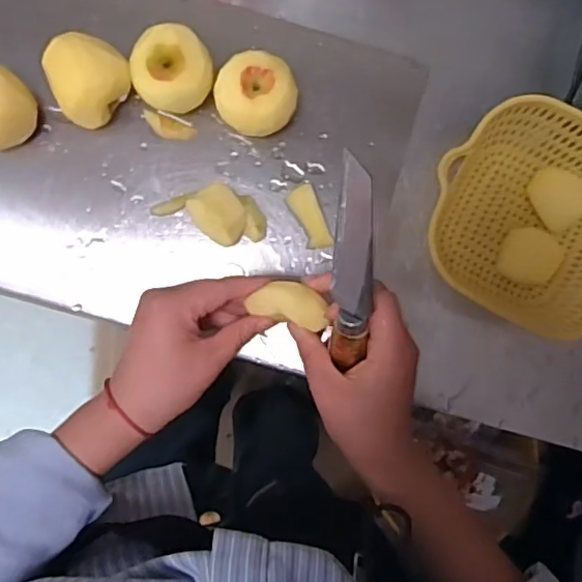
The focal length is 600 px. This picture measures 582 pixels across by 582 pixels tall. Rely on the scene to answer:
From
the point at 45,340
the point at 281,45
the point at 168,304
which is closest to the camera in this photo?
the point at 168,304

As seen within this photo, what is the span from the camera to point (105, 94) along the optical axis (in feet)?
1.56

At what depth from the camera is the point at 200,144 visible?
52.8 cm

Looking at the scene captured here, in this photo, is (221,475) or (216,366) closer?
(216,366)

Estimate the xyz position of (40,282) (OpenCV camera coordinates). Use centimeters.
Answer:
(-22.2, -0.8, 52.9)

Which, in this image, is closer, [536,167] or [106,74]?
[106,74]

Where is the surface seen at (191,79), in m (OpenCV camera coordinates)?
(-0.079, -0.166, 0.474)

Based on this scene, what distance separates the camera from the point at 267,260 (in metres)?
0.54

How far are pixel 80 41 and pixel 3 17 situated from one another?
0.10 m

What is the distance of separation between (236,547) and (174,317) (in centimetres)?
13.6

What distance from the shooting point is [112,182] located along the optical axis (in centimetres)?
52.5

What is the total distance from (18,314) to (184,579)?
1119 mm

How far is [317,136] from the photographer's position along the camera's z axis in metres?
0.53

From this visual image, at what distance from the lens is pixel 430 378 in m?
0.55

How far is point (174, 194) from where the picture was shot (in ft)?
1.74

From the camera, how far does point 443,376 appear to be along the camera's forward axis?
0.55 m

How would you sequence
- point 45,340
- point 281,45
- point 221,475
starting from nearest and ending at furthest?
point 221,475, point 281,45, point 45,340

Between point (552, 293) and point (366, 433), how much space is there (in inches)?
10.48

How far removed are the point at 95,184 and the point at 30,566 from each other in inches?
12.26

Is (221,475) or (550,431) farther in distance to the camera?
(550,431)

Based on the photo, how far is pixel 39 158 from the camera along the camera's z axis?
525 mm

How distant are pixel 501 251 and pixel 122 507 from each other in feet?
1.25

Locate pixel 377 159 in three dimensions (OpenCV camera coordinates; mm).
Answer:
(77, -117, 540)
